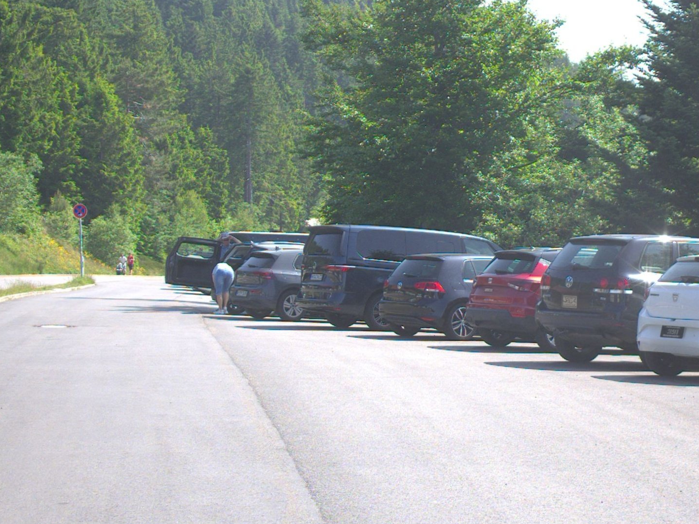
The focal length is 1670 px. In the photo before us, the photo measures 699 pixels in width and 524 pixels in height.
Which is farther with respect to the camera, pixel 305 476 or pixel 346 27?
pixel 346 27

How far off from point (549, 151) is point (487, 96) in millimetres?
2634

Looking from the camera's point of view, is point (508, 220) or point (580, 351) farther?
point (508, 220)

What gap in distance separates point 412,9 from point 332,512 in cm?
3394

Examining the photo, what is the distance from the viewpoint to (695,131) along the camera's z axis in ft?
106

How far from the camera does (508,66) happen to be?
139ft

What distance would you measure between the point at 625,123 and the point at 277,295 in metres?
8.75

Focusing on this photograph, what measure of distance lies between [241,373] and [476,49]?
24.0 meters

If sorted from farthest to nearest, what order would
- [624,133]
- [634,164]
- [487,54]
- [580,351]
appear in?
[487,54] → [624,133] → [634,164] → [580,351]

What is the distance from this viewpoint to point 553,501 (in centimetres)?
962

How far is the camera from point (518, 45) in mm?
40431

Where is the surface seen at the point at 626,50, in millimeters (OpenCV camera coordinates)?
(6862, -5234, 41341)

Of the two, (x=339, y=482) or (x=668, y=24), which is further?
(x=668, y=24)

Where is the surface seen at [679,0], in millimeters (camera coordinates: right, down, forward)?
(8037, -6331, 40496)

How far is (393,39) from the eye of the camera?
41607mm

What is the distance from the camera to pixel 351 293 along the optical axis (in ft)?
97.1

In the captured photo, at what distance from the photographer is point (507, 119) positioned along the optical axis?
132 feet

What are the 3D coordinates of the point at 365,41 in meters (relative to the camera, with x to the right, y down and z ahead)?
(0.49, -6.58, 50.18)

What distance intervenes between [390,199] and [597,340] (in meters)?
20.8

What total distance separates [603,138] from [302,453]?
25.7 metres

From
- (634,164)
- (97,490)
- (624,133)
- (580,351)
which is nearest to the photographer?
(97,490)

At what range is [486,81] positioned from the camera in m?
39.1

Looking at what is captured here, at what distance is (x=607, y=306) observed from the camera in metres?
20.7
